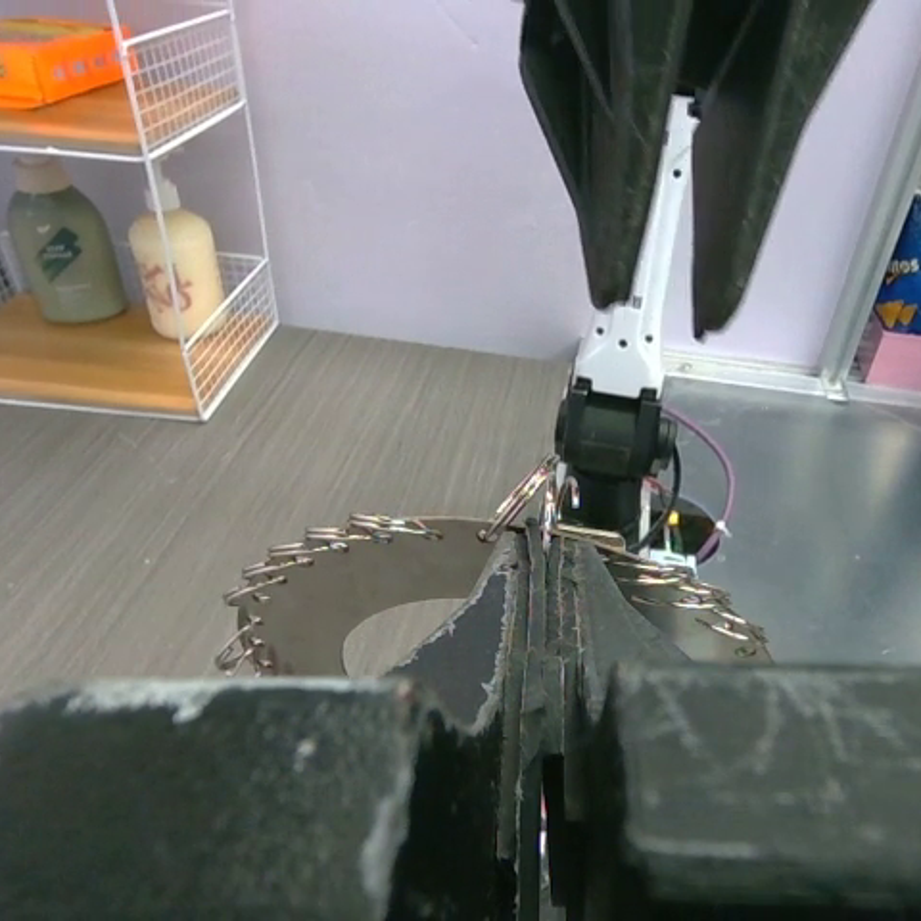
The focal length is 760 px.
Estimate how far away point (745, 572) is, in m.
0.620
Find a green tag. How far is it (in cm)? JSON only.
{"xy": [58, 254], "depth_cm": 75.3}
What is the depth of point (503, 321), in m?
0.856
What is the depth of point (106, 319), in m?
0.814
